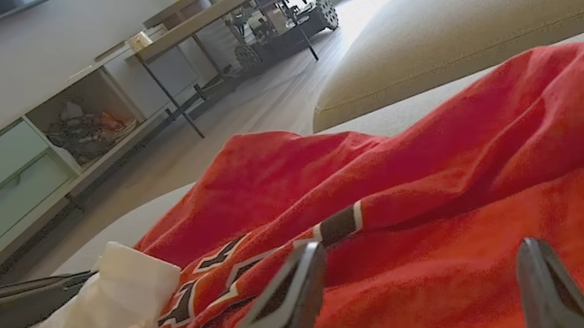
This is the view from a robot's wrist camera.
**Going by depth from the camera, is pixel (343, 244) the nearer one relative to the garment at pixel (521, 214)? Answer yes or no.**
No

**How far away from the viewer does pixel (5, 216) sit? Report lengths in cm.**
Maybe 217.3 cm.

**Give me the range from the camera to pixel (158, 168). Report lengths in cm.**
Somewhere near 242.8 cm.

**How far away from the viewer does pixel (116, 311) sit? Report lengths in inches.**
It's about 9.4 in away.

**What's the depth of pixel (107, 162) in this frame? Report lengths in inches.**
Roughly 99.4 in.

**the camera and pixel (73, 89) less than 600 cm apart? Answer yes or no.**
Yes

